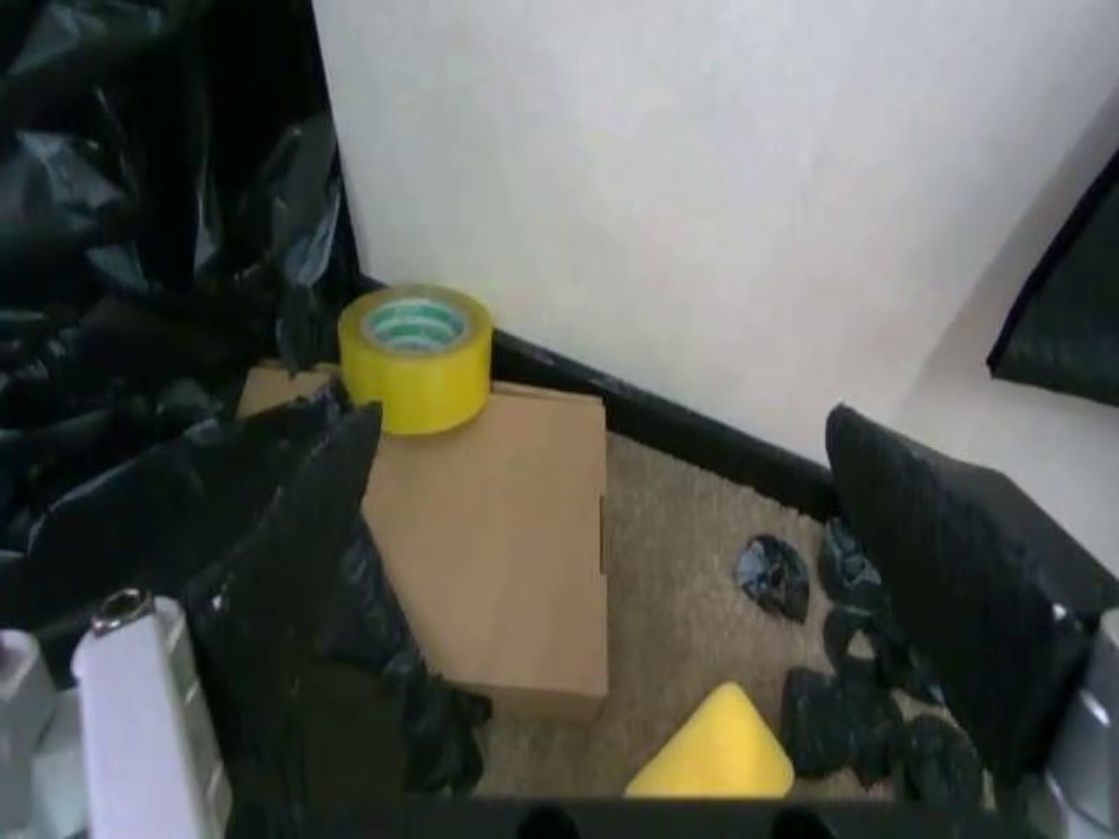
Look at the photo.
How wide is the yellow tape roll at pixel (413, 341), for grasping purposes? 11.0 cm
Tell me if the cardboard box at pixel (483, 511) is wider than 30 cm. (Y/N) N
